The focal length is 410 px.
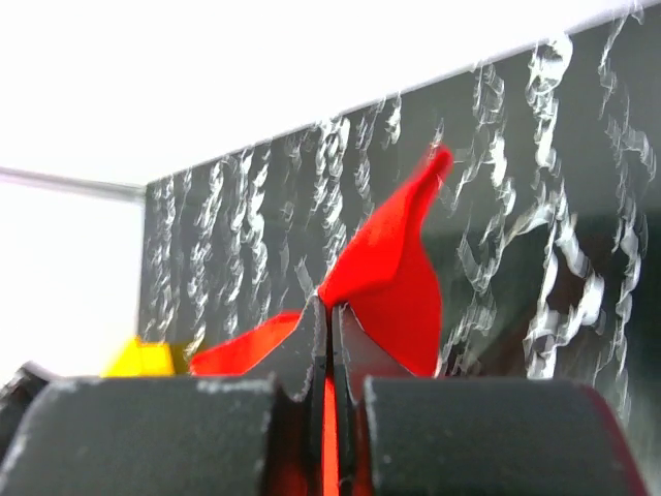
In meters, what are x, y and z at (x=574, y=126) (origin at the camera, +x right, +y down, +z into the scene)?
(0.162, -0.085, 0.270)

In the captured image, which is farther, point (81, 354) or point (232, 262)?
point (81, 354)

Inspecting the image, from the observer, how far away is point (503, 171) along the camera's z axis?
0.302m

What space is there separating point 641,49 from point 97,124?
1.719 feet

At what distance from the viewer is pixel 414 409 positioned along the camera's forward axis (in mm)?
32

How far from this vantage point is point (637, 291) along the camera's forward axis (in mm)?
240

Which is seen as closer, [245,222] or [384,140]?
[384,140]

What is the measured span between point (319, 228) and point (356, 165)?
0.079m

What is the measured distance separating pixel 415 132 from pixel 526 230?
0.435 ft

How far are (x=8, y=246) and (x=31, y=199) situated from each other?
86 mm

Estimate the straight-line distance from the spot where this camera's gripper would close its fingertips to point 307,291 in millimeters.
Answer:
296

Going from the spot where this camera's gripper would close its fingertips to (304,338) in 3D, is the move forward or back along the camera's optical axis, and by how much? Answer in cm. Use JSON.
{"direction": "back", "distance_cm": 4.7}

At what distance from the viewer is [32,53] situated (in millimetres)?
320

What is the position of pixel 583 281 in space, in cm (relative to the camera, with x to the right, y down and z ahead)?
(16.1, 1.9, 26.0)

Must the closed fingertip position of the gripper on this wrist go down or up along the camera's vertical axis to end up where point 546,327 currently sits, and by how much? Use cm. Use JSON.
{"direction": "down", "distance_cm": 3.1}

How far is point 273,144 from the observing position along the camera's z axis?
1.659 feet

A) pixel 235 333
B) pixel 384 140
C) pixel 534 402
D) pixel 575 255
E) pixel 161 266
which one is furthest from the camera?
pixel 161 266

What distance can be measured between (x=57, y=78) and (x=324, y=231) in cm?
28.3

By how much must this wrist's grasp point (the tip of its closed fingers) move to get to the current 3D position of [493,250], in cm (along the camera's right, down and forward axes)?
(12.1, -2.1, 15.4)

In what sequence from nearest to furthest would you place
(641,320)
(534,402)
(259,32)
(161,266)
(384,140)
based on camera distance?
(534,402)
(641,320)
(259,32)
(384,140)
(161,266)

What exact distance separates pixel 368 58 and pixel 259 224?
0.837ft

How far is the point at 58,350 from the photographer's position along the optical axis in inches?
28.27

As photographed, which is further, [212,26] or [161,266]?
[161,266]

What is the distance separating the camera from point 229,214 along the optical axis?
0.564m

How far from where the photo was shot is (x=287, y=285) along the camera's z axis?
466mm

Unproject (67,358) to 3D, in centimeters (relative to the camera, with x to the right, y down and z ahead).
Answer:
(-48.6, 19.2, 72.8)

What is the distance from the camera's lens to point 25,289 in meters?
0.685
